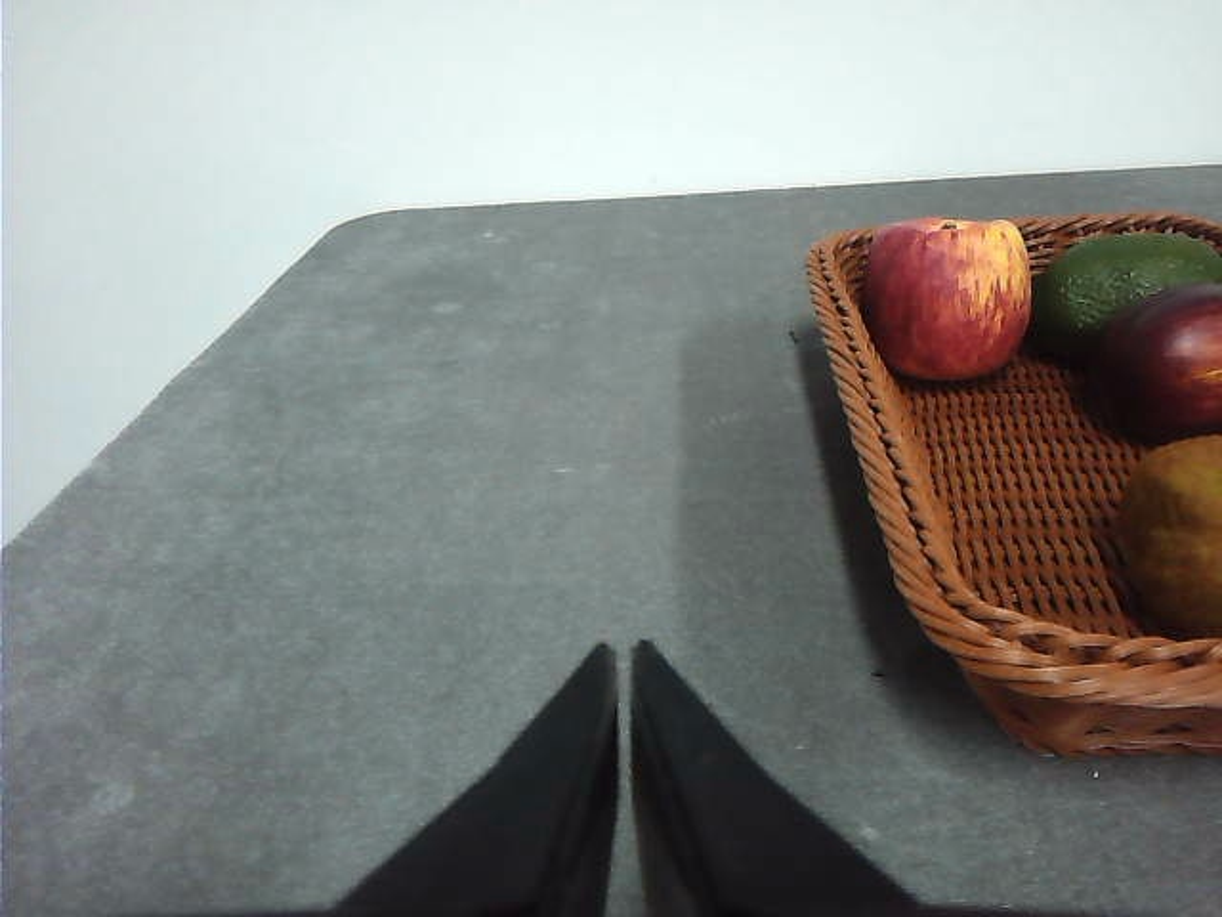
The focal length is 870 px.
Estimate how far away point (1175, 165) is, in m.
0.683
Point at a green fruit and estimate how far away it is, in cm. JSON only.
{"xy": [1117, 287], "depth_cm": 36.5}
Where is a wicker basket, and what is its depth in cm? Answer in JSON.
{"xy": [917, 554], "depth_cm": 22.2}
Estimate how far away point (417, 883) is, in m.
0.070
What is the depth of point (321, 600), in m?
0.315
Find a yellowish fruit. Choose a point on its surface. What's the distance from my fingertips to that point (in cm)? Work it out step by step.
Where the fingertips would meet: at (632, 668), depth ≈ 12.3 cm
Yellowish fruit: at (1175, 537), depth ≈ 24.3 cm
Ahead = object depth - fingertip depth = 24.3 - 12.3 = 12.0 cm
Right of the fingertips ≈ 15.2 cm
Down from the fingertips ≈ -0.8 cm
Total distance = √(ahead² + right² + down²) = √(12.0² + 15.2² + (-0.8)²) = 19.4 cm
